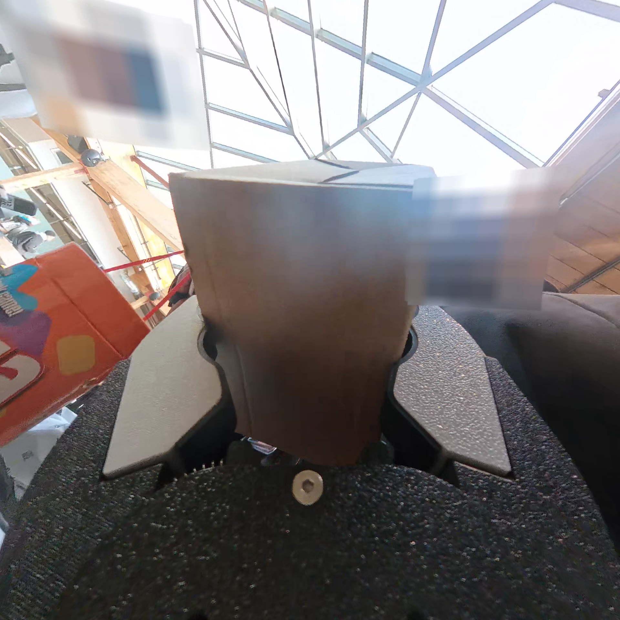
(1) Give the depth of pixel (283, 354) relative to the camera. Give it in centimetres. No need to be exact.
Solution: Around 10 centimetres.
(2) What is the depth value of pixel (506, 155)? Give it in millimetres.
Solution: That's 2448 millimetres.
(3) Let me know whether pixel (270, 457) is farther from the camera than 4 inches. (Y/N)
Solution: Y.
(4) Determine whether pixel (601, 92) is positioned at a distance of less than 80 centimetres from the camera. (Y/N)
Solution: N.
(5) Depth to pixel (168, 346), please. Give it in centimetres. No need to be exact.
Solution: Around 9 centimetres.
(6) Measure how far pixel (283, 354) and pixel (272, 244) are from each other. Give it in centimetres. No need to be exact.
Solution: It comes to 4 centimetres.
